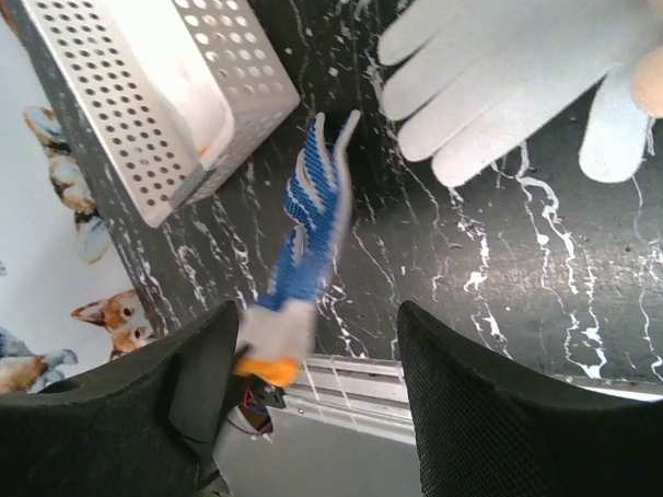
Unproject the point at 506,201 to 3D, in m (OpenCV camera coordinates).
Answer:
(0.114, -0.030, 0.281)

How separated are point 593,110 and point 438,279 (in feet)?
0.518

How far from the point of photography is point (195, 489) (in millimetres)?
100

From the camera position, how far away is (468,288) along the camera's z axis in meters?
0.323

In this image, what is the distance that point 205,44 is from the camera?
0.990ft

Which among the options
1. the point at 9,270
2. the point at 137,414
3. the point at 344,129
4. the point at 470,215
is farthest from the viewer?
the point at 9,270

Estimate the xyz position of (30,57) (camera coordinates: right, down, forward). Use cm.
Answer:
(-49.8, -31.5, 69.8)

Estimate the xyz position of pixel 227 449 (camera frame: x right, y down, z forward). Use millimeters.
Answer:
(-190, 364, 765)

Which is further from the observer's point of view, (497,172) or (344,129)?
(344,129)

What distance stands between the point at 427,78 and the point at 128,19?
0.367 metres

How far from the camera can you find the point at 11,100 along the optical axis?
0.731 meters

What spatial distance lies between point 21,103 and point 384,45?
2.448ft

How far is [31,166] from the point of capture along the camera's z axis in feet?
2.432

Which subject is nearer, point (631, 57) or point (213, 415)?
point (213, 415)

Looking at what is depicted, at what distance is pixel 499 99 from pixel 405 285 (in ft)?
0.538

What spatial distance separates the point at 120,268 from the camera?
830 millimetres

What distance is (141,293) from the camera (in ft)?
2.519

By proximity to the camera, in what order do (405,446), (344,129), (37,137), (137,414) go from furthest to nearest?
(37,137), (405,446), (344,129), (137,414)

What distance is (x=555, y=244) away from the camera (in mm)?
270

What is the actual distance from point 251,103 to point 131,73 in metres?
0.255

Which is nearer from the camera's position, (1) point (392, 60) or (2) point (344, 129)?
(1) point (392, 60)

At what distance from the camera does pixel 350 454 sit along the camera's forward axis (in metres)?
0.507

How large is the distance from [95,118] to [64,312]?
17.99 inches
